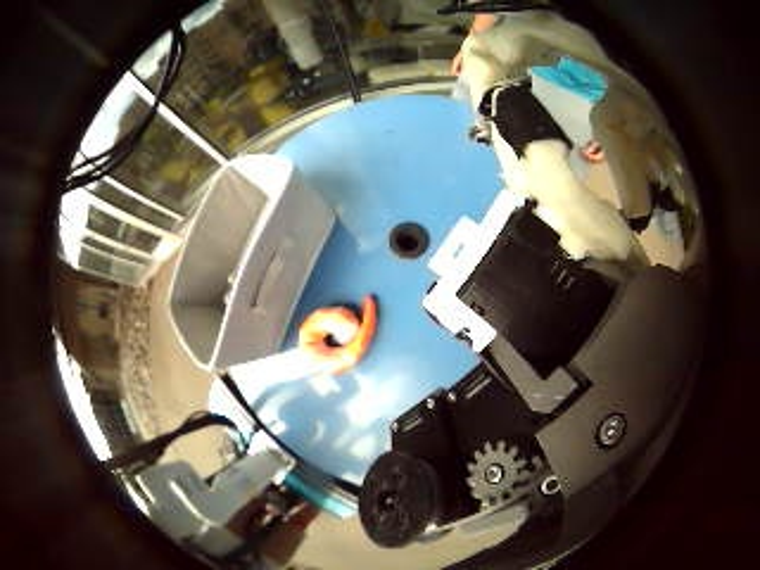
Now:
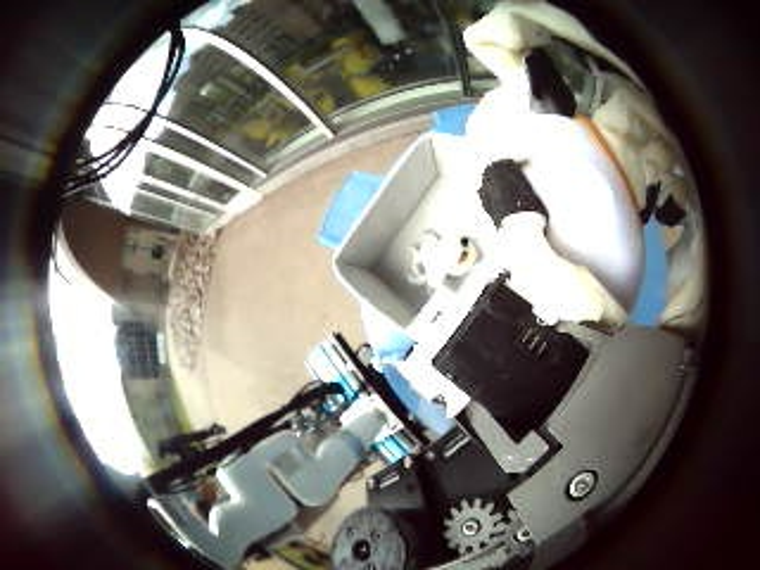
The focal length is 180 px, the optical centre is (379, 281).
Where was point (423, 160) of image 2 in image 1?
[234, 189]
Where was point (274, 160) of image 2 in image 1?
[190, 201]
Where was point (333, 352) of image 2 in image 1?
[220, 392]
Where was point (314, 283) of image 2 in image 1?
hidden
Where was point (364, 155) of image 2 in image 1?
hidden
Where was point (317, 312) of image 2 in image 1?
hidden
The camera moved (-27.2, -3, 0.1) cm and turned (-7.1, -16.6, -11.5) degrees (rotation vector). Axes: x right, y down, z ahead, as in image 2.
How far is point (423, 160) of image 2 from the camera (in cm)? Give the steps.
In image 1: (234, 189)
Lens distortion: too large to triangulate
Depth ~ 33.8 cm
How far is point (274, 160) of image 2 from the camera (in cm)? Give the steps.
In image 1: (190, 201)
Lens distortion: too large to triangulate
Depth ~ 185.1 cm
